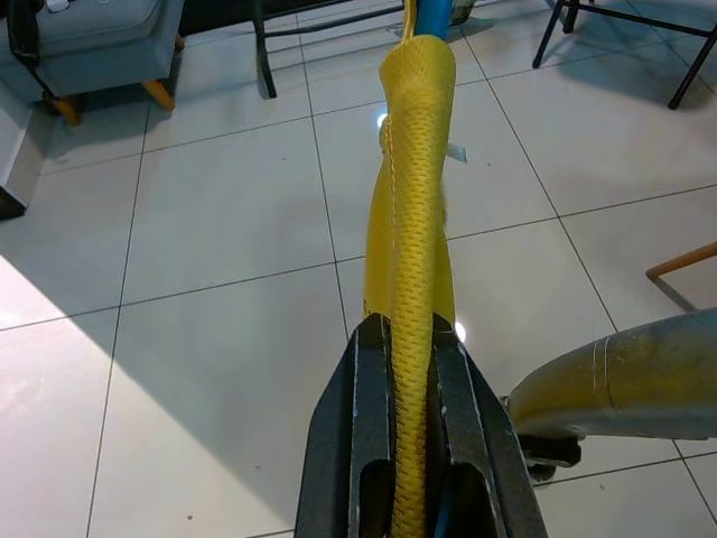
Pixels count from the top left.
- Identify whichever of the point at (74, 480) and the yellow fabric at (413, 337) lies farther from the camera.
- The point at (74, 480).
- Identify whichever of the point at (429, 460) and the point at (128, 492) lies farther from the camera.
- The point at (128, 492).
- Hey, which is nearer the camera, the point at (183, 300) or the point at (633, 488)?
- The point at (633, 488).
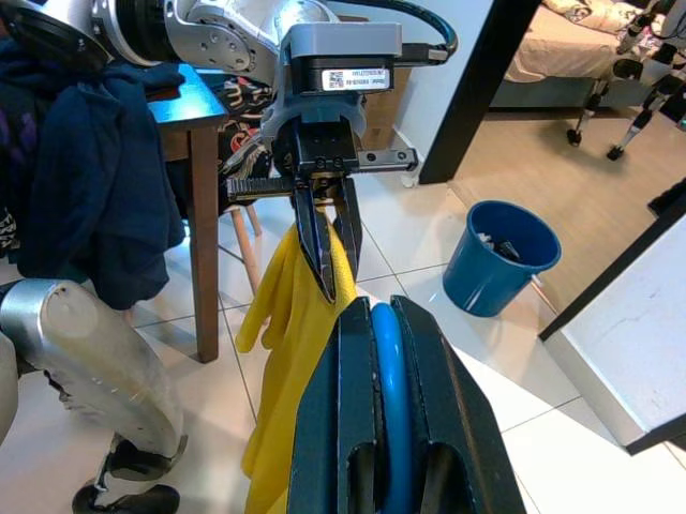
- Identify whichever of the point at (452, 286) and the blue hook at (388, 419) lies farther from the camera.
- The point at (452, 286).
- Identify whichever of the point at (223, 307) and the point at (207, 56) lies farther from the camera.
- The point at (223, 307).
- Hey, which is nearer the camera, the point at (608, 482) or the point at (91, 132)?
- The point at (91, 132).
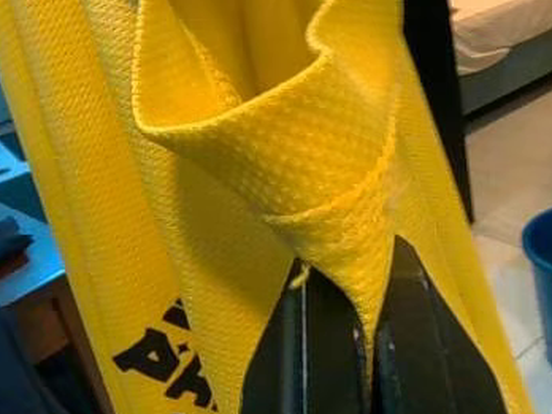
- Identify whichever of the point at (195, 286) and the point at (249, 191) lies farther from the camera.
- The point at (195, 286).
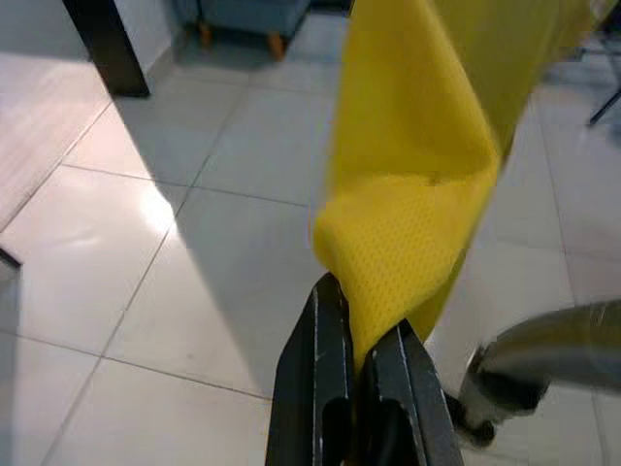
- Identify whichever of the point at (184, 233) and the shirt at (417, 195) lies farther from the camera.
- The point at (184, 233).
